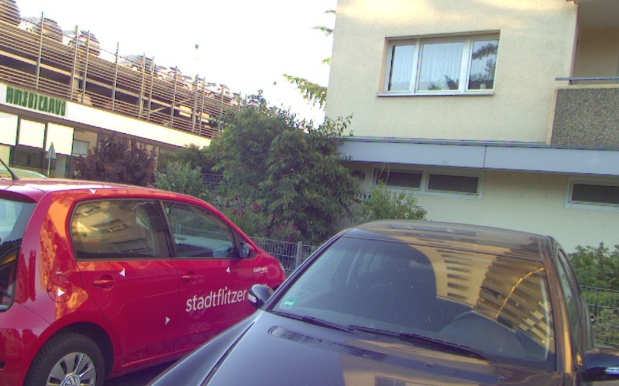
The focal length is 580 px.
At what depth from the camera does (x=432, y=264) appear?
126 inches

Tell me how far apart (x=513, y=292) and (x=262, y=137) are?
33.4 feet

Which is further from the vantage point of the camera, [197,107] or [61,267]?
[197,107]

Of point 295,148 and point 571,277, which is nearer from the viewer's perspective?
point 571,277

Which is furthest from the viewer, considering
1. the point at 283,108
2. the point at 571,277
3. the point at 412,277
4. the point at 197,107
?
the point at 197,107

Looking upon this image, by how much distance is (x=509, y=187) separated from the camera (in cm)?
1213

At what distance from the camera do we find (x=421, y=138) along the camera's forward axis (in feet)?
42.4

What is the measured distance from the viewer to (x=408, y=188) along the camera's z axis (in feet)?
43.1

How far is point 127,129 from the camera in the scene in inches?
1359

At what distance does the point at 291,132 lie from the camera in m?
12.5

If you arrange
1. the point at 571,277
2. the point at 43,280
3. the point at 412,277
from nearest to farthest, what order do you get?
the point at 43,280, the point at 571,277, the point at 412,277

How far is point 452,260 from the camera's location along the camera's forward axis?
10.3ft

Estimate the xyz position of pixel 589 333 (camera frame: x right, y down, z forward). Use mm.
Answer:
(1549, 766, 3402)

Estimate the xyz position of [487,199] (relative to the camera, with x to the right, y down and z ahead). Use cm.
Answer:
(356, 14, 1232)

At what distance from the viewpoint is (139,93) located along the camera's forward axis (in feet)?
118

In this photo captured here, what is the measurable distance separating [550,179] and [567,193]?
0.40 metres

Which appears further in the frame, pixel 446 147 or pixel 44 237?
pixel 446 147

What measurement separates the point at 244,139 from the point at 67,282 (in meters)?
9.91

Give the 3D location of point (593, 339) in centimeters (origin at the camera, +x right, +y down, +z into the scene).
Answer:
(157, 79, 339)

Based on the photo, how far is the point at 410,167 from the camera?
43.0ft

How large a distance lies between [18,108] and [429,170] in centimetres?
2302

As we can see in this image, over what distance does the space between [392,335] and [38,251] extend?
7.71 feet

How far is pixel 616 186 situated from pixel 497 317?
377 inches
